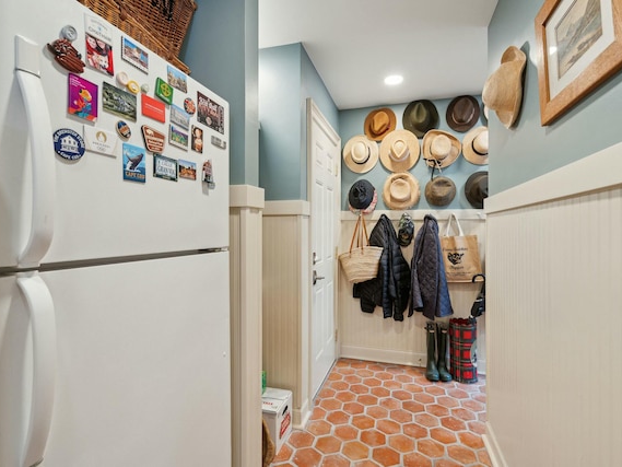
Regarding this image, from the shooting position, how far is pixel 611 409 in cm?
71

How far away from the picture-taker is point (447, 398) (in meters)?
2.25

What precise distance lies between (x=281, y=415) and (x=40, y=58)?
1.80 meters

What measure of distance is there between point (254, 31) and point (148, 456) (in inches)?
60.1

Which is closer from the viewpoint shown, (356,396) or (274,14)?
(274,14)

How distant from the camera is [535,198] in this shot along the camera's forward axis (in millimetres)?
1099

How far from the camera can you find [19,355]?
1.70 ft

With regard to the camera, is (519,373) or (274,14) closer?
(519,373)

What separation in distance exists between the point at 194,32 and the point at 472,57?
182 cm

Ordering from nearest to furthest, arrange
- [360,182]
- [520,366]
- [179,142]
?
1. [179,142]
2. [520,366]
3. [360,182]

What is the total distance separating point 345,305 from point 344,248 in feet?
1.77

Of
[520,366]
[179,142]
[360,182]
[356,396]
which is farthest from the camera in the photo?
[360,182]

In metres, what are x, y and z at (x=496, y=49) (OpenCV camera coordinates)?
(0.99, -0.98, 1.65)

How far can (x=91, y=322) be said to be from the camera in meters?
0.63

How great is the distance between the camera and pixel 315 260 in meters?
2.28

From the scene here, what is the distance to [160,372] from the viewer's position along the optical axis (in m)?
0.80

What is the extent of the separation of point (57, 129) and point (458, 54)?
7.67 ft

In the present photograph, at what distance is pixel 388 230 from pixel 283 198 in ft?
3.79

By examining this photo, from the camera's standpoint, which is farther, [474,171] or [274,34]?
[474,171]

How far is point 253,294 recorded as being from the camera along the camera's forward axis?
1.28 meters

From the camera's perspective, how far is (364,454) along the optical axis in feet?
5.53

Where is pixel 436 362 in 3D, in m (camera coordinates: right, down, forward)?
(1.05, 1.08, 2.60)

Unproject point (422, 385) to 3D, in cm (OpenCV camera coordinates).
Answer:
(88, 119, 244)
